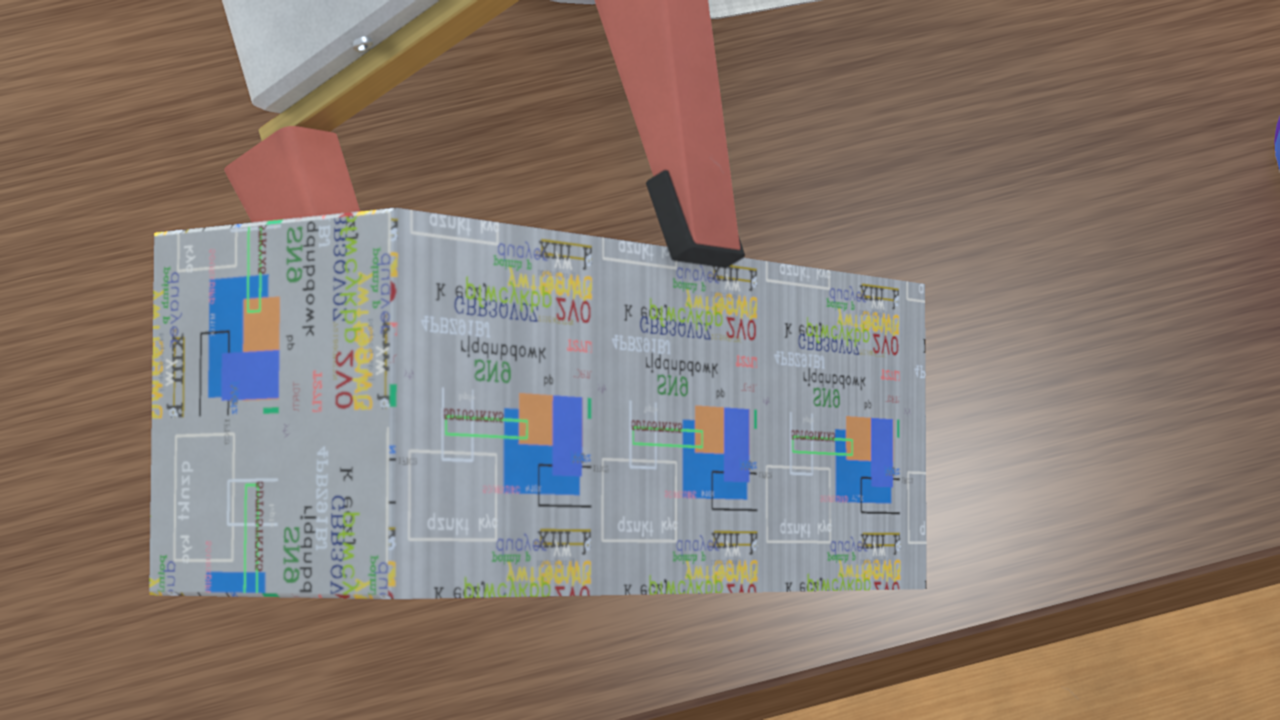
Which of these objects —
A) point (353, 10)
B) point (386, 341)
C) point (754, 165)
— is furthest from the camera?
point (754, 165)

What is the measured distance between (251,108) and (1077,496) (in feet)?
1.06

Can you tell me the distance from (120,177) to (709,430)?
1.387 feet

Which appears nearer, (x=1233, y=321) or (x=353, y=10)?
(x=353, y=10)

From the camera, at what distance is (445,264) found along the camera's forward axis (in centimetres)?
54.4

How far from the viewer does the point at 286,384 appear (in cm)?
54.9

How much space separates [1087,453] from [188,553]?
0.43 meters

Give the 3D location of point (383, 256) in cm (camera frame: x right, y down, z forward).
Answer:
(-5.0, -2.0, 53.4)

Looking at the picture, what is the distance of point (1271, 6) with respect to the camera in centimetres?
100.6

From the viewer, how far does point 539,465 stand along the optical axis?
22.22 inches

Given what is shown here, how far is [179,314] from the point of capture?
0.57m

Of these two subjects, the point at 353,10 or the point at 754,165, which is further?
the point at 754,165

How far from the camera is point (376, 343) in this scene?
0.53 metres

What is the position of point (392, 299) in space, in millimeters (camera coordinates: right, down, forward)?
(-48, -12, 533)

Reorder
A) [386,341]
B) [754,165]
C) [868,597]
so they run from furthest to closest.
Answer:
[754,165] → [868,597] → [386,341]

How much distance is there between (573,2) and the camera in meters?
1.00

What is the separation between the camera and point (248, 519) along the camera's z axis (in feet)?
1.81

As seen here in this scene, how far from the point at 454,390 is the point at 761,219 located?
42.9 cm

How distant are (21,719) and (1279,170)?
465 mm

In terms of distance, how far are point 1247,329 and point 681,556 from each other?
39.4 centimetres

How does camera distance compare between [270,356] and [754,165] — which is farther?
[754,165]

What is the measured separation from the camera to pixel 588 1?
100.3cm

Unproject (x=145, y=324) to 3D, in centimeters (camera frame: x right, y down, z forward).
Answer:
(-16.9, -1.2, 94.5)
